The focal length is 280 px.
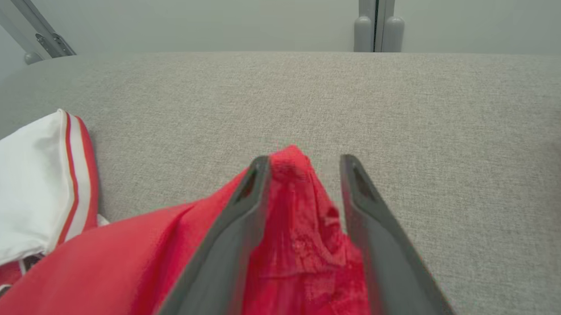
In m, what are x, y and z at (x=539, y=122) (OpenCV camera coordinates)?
(0.204, -0.027, 0.205)

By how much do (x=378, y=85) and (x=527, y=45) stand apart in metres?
0.511

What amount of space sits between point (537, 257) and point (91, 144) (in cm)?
34.8

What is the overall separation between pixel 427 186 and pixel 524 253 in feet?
0.208

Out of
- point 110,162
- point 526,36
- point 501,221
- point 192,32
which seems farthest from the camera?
point 192,32

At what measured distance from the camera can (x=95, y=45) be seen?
89.0 cm

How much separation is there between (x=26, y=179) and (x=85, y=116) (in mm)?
126

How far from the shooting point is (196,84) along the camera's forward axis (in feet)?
1.059

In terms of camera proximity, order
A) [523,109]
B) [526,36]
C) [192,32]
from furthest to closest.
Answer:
[192,32]
[526,36]
[523,109]

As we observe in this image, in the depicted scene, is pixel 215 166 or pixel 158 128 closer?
pixel 215 166

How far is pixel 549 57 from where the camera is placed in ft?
0.873

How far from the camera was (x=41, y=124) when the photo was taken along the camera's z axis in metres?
0.248

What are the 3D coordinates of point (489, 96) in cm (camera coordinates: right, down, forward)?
(18.4, -5.4, 23.3)

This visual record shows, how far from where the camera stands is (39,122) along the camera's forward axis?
0.816ft

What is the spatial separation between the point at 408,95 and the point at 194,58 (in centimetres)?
28.1

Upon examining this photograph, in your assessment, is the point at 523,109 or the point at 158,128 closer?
the point at 523,109

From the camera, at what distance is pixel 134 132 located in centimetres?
28.3

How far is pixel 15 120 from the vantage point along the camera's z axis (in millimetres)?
352

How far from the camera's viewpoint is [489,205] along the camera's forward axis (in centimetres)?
17.4

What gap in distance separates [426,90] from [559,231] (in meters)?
0.147

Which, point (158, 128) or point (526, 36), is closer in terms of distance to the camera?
point (158, 128)

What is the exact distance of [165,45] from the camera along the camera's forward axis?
2.661ft

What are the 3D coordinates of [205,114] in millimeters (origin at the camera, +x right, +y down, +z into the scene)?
(-74, -43, 281)
